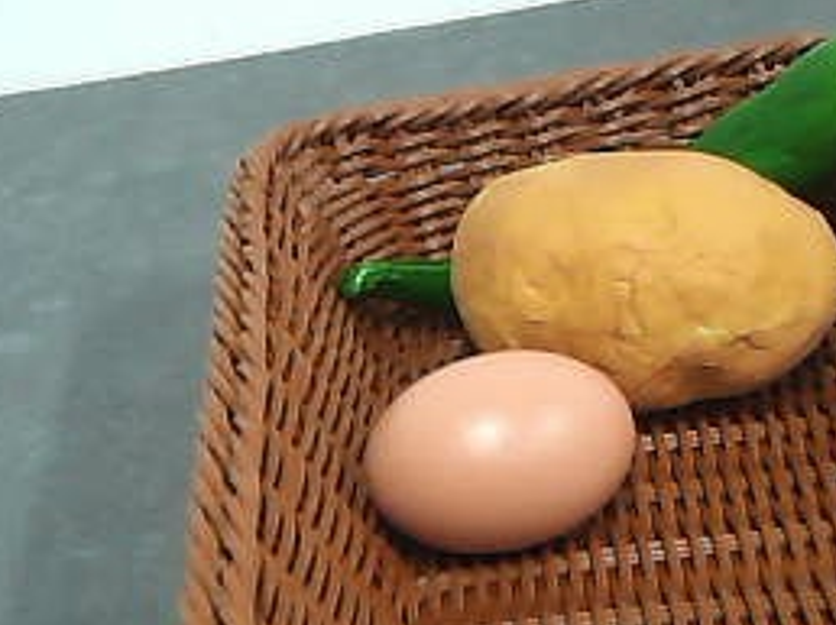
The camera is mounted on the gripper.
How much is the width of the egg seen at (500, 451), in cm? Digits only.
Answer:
5.9
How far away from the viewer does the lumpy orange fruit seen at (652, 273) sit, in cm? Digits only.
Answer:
33.4
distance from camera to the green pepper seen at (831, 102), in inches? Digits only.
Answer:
14.9
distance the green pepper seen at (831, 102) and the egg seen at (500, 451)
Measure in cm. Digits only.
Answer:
14.7
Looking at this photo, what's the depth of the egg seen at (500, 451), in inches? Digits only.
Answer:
12.2
